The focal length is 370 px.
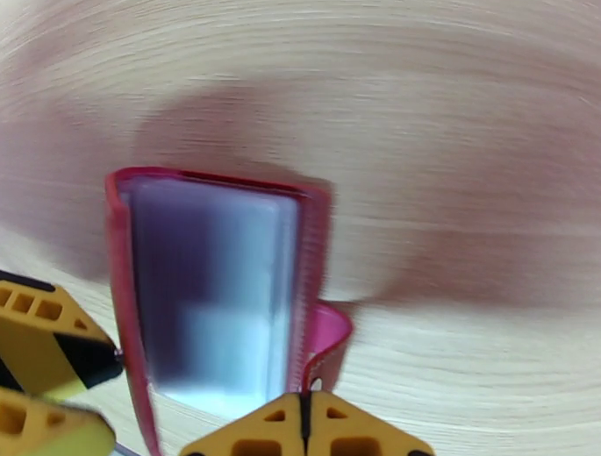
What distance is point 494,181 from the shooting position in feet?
0.34

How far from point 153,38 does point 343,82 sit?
3.23 inches

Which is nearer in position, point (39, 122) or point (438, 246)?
point (438, 246)

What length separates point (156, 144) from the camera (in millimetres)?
137

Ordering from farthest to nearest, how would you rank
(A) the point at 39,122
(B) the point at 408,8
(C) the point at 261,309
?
1. (A) the point at 39,122
2. (C) the point at 261,309
3. (B) the point at 408,8

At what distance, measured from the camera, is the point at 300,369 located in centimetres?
13.5

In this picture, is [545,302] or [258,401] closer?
[545,302]

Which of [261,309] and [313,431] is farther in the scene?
[261,309]

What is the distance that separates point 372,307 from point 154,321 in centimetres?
8.8

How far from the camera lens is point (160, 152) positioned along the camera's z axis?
137mm

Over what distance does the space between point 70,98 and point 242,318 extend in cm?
13.7

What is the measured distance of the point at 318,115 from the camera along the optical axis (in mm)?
115

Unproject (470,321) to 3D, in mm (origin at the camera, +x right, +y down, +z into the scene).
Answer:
(59, 32, 115)

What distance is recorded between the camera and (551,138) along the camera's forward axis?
9.3 cm

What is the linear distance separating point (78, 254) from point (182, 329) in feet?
0.26

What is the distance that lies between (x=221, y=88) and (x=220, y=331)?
0.09 m

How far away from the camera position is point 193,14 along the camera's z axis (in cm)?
11.9

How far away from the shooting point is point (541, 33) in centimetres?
8.5

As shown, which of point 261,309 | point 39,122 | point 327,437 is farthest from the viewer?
point 39,122

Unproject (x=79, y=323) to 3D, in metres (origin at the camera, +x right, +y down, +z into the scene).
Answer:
(-0.076, 0.033, 0.106)

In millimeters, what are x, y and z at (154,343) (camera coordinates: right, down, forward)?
(-63, 50, 146)

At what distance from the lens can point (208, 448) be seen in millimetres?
63

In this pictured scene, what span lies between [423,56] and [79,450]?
15.2cm
